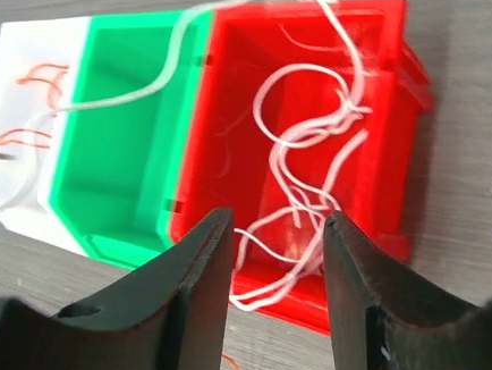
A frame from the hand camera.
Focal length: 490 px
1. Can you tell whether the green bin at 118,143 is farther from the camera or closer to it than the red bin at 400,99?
farther
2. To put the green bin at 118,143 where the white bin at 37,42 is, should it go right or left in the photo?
left
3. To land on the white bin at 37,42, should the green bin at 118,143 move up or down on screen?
up
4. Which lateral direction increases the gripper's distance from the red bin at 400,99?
left
